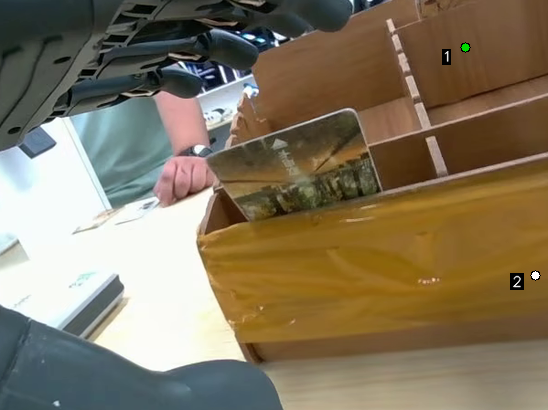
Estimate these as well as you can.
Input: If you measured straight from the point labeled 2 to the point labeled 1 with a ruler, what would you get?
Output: They're about 5.7 in apart.
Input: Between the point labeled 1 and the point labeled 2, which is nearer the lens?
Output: The point labeled 2 is closer to the camera.
